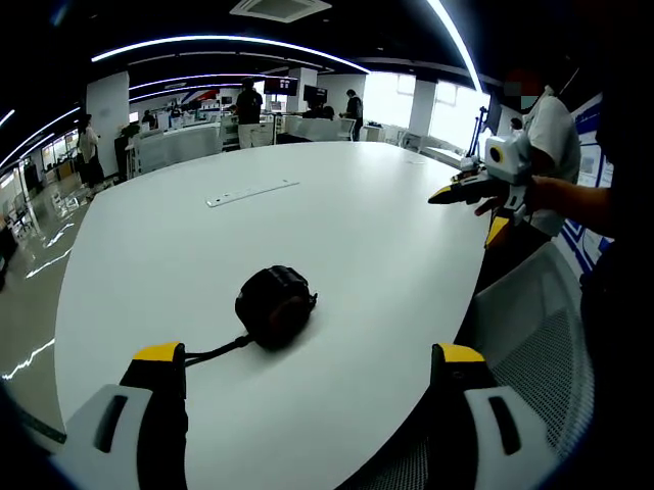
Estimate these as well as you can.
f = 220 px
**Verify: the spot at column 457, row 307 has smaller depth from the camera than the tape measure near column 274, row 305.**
No.

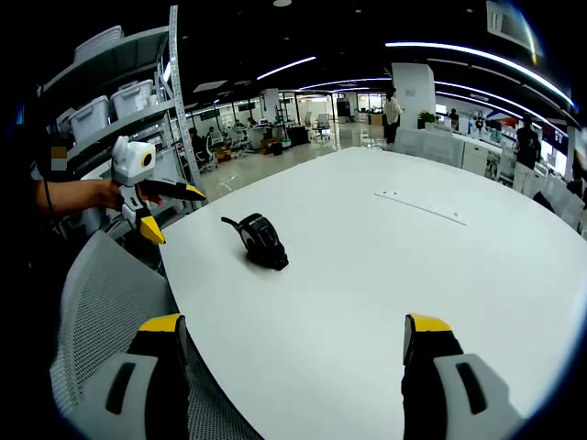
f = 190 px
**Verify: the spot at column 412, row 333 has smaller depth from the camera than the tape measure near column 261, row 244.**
Yes.

